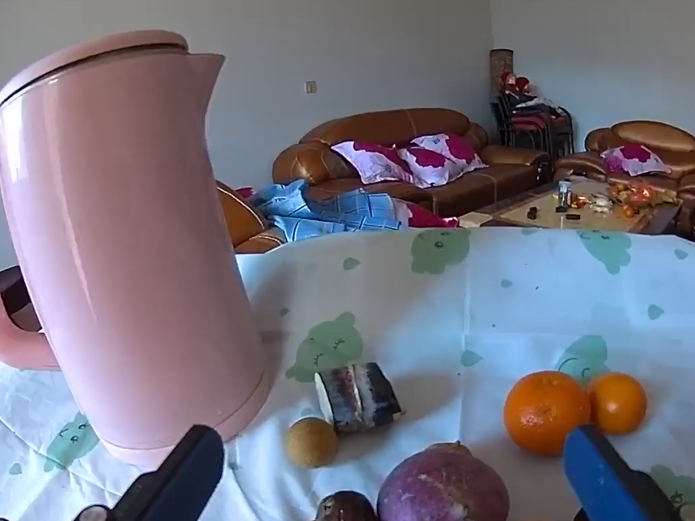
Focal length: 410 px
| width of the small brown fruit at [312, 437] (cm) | 2.6 |
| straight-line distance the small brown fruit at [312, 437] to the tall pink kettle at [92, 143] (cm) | 17.8 |
